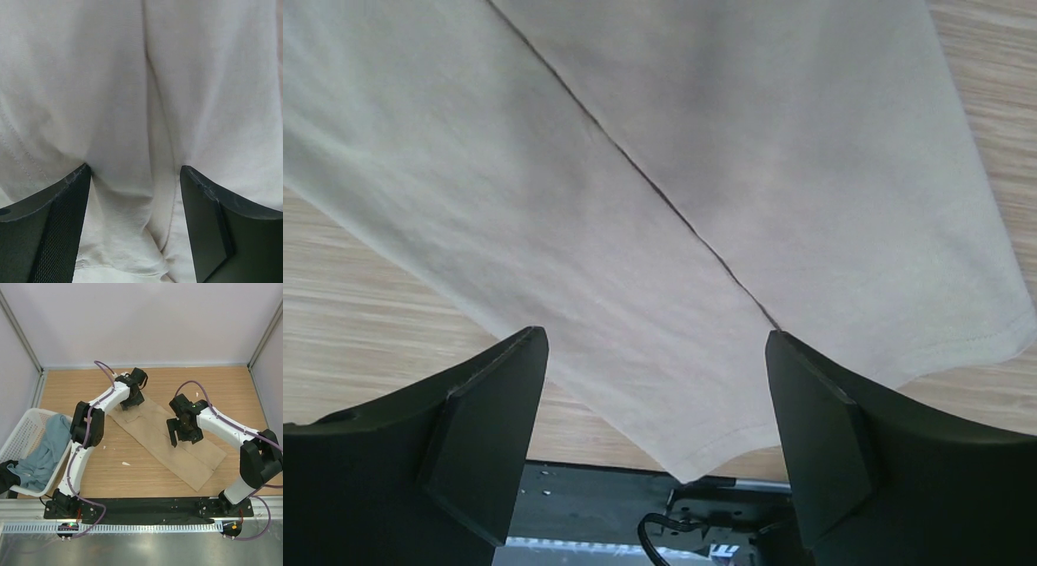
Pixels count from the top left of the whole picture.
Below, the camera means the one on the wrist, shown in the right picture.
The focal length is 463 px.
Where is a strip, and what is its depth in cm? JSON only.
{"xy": [754, 142], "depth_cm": 18.1}
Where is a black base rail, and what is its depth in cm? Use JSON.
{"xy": [637, 508], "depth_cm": 35.3}
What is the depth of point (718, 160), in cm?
18.5
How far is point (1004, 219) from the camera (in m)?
0.204
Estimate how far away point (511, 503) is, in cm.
11.7
